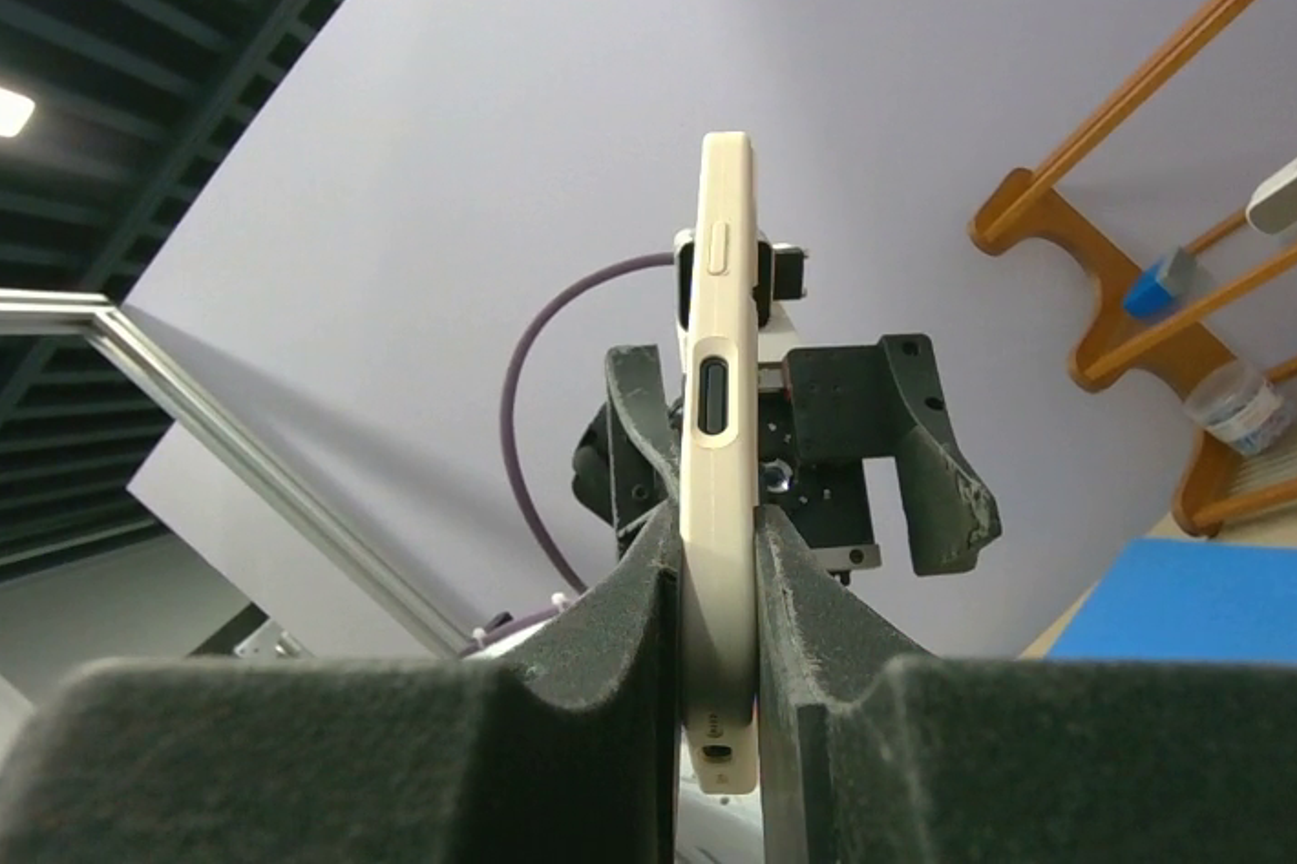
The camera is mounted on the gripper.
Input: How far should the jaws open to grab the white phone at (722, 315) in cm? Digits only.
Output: 1.3
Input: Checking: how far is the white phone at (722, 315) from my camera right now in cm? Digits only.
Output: 15.4
